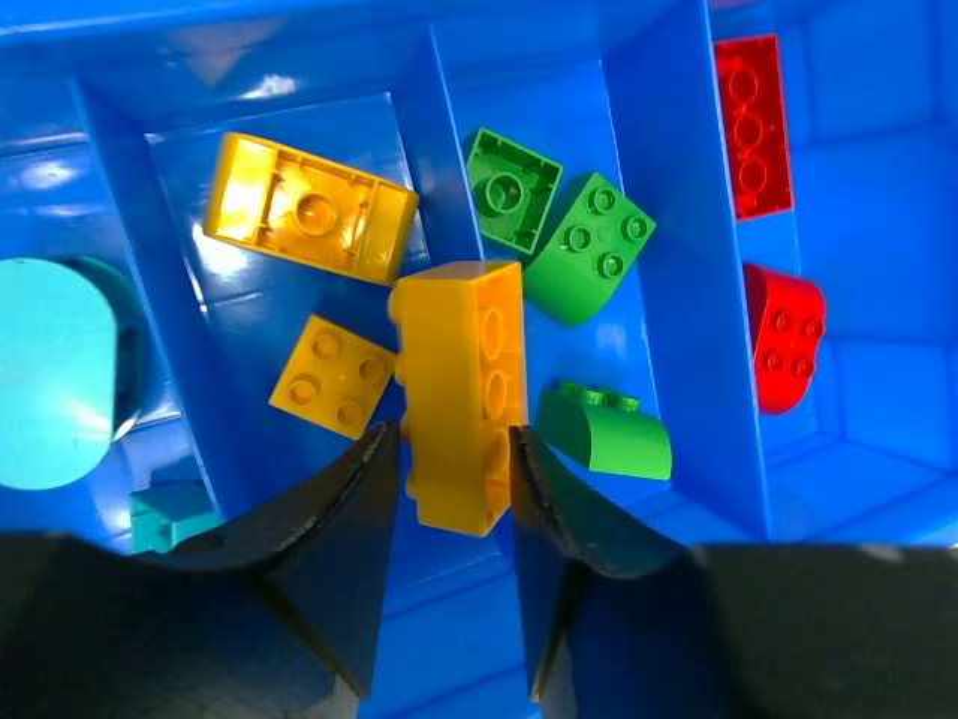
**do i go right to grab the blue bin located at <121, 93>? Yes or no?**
no

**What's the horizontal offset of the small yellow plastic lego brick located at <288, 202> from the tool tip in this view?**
left 5.2 cm

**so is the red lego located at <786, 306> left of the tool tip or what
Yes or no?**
no

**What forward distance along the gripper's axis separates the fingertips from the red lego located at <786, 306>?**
around 8.9 cm

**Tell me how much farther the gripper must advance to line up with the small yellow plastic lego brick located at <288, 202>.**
around 6.7 cm

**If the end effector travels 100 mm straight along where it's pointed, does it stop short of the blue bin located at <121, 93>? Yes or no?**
no

